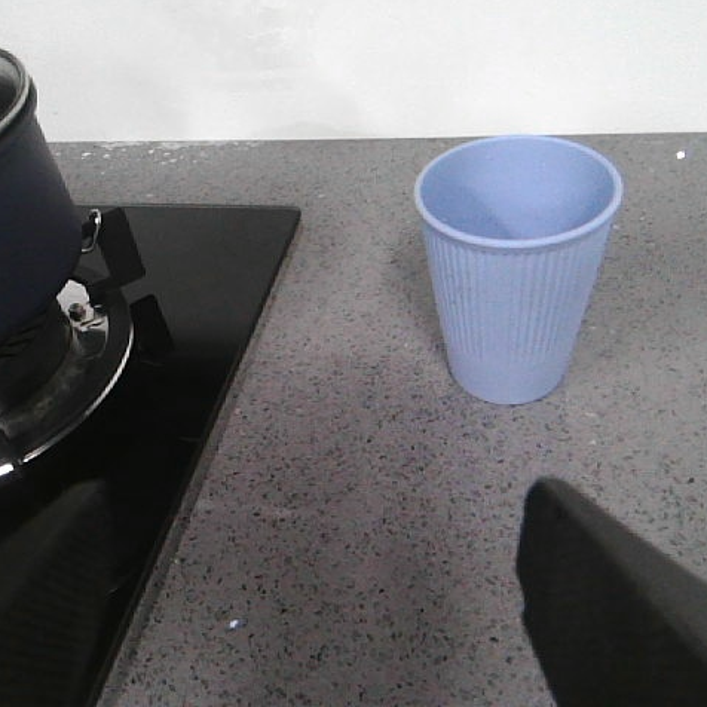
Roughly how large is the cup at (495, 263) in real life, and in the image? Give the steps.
Physical size ≈ 11.9 cm
Edges: (457, 381), (536, 137)
Size in the image = √((536 - 457)² + (381 - 137)²) = 256 px
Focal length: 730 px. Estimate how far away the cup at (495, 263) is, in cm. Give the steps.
Distance from the camera = focal length × physical size / size in the image = 730 × 11.9 / 256 = 33.9 cm
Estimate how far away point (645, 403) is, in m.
0.34
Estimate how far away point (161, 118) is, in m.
0.59
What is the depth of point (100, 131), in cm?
60.7
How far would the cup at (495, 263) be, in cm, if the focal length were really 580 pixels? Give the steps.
Distance from the camera = focal length × physical size / size in the image = 580 × 11.9 / 256 = 27.0 cm
